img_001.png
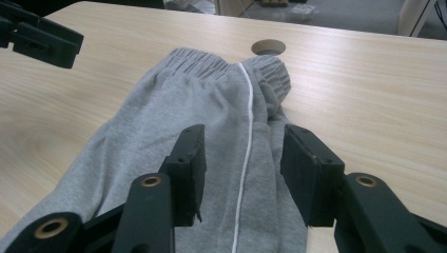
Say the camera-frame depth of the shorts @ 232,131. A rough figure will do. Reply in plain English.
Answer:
Seen from the camera, the shorts @ 232,131 lie at a depth of 17 centimetres.
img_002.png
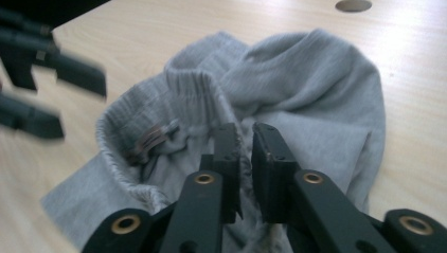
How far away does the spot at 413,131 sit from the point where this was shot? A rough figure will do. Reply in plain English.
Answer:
In camera coordinates, the spot at 413,131 has a depth of 19 centimetres.
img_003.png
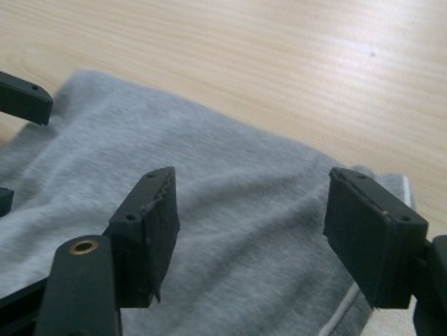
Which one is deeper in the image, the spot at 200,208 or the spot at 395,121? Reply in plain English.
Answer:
From the camera's viewpoint, the farther of the spot at 395,121 and the spot at 200,208 is the spot at 395,121.
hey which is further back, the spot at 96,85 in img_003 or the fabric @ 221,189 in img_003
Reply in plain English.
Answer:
In terms of distance to the camera, between the spot at 96,85 in img_003 and the fabric @ 221,189 in img_003 the larger belongs to the spot at 96,85 in img_003.
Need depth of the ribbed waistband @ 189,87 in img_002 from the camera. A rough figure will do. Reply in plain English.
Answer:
The ribbed waistband @ 189,87 in img_002 sits 18 centimetres from the camera.
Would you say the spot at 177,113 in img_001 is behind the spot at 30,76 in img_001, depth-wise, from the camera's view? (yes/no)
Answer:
no
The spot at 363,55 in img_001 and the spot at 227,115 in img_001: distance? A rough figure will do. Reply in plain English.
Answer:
Measured point to point, the spot at 363,55 in img_001 and the spot at 227,115 in img_001 are 24 centimetres apart.
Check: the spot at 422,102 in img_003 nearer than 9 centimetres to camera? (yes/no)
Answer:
no
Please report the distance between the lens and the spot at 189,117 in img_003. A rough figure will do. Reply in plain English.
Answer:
Seen from the camera, the spot at 189,117 in img_003 lies at a depth of 17 centimetres.
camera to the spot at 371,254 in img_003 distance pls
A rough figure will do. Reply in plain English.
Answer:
The z-distance from the camera to the spot at 371,254 in img_003 is 8 centimetres.
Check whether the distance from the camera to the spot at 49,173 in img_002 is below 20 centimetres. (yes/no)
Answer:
no
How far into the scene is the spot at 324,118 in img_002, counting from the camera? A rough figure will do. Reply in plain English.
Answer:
The z-distance from the camera to the spot at 324,118 in img_002 is 20 centimetres.
